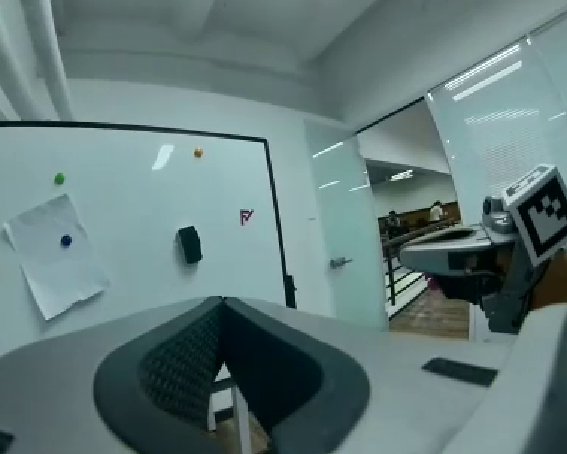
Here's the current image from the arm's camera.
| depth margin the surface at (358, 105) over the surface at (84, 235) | 2.05 meters |
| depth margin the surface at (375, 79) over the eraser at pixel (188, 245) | 1.62 meters |
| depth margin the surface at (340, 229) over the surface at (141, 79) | 0.96 meters |
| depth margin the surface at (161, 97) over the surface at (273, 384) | 1.23 meters |
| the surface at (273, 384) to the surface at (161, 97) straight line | 1.82 meters |
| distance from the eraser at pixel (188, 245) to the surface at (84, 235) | 0.31 meters |
